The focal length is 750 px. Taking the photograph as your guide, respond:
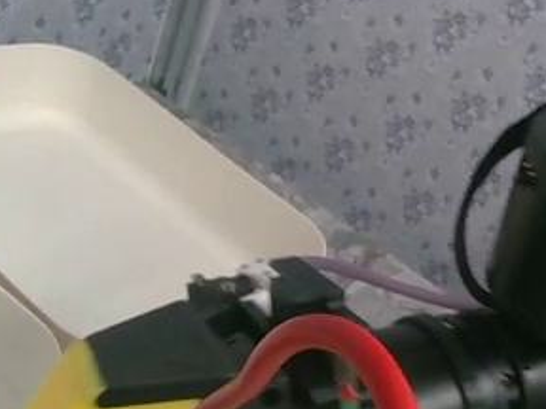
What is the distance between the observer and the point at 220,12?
93.7cm

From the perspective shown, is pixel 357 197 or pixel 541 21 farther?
pixel 357 197

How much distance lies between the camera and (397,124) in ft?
2.755

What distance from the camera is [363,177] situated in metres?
0.885

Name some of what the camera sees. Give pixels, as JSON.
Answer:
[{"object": "red cable", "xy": [372, 381]}]

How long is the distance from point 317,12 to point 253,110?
0.156 meters

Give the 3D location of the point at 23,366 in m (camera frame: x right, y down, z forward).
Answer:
(-0.150, 0.100, 0.485)

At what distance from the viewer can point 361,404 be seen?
20.1 cm

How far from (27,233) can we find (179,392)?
48.9cm

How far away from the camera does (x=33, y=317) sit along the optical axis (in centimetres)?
47.0

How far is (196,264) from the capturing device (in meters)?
0.684

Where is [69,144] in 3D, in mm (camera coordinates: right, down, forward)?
(-194, -57, 774)

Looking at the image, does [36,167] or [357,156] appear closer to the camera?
[36,167]

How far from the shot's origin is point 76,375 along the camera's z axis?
203 millimetres

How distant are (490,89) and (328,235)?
0.758 ft

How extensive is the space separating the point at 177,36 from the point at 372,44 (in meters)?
0.257

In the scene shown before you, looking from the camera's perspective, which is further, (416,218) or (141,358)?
(416,218)

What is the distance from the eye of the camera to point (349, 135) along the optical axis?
88.0 centimetres
